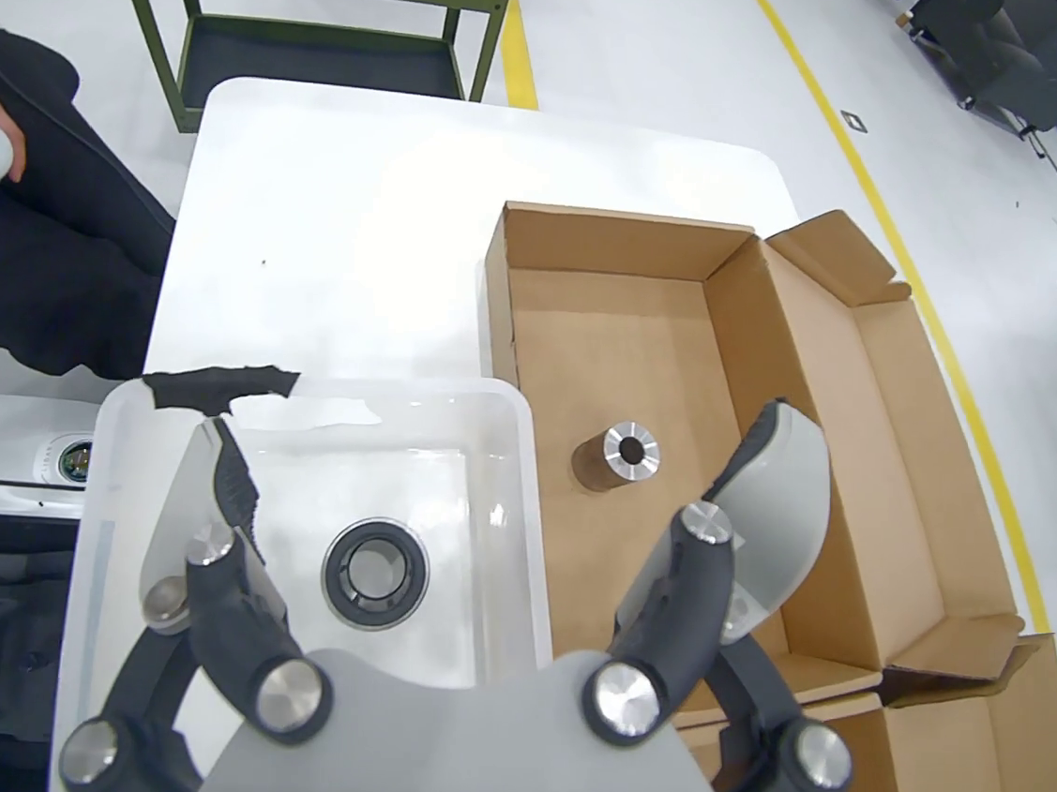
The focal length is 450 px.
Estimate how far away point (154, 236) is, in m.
0.522
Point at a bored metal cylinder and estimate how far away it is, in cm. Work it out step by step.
Location: (625, 454)
Endpoints: (577, 478), (655, 439)
Size in pixels = sqrt((655 - 577)^2 + (478 - 439)^2) = 87 px
Actual size: about 5.9 cm
Depth = focal length * actual size / size in pixels = 450 * 5.9 / 87 = 30.5 cm
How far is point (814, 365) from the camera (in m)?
0.320
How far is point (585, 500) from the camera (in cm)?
31.2
